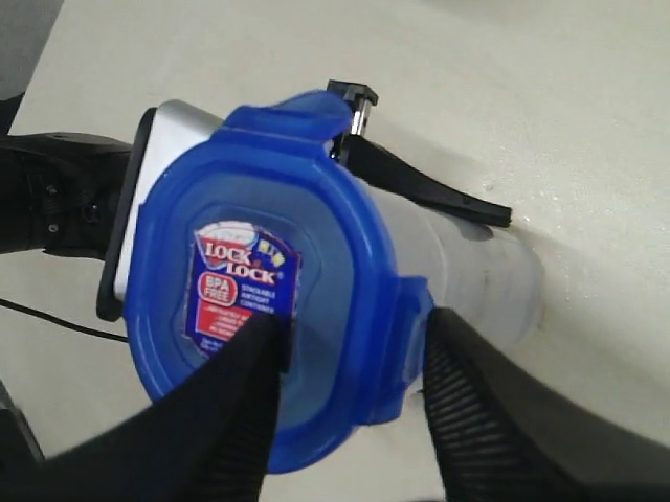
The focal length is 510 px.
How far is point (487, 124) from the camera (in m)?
0.272
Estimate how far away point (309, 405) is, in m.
0.114
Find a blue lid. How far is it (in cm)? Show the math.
Position in the image: (254, 224)
Edges: (200, 144), (336, 446)
Apparent size = √((336 − 200)² + (446 − 144)²) = 331 px
True size ≈ 7.9 cm
Depth = focal length × true size ÷ apparent size = 510 × 7.9 ÷ 331 = 12.2 cm
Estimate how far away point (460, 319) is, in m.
0.111
